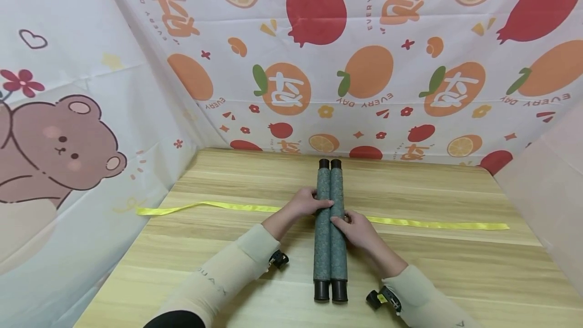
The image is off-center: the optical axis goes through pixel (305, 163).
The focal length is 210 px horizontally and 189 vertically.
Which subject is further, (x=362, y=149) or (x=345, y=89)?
(x=362, y=149)

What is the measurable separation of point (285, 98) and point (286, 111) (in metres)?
0.046

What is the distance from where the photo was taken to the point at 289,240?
52.9cm

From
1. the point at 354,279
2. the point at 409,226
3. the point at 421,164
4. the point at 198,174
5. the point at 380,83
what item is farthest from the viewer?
the point at 421,164

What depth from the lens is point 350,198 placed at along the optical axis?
0.627 m

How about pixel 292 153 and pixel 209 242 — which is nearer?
pixel 209 242

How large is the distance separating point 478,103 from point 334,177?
0.430 m

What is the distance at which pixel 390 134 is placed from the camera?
0.655 metres

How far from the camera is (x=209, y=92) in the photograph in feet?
1.839

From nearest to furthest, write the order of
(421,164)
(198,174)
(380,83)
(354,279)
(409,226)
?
1. (354,279)
2. (380,83)
3. (409,226)
4. (198,174)
5. (421,164)

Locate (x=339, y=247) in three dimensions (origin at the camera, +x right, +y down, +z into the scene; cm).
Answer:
(7.5, 20.4, 46.8)

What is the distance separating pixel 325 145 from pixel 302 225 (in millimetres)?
295

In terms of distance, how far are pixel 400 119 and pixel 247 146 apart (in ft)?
1.625

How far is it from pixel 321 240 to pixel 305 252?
67 millimetres

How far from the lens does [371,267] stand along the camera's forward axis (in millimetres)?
472

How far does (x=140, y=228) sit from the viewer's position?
1.731ft

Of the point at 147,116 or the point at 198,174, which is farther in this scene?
the point at 198,174

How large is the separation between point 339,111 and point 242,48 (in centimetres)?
28.6

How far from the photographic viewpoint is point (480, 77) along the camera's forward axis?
0.502 meters

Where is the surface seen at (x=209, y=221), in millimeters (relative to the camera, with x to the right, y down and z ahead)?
(-249, 168, 558)

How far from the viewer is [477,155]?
697mm

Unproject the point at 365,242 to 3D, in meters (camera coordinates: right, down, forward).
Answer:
(0.122, 0.177, 0.433)

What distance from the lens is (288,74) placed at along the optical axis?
0.506 metres
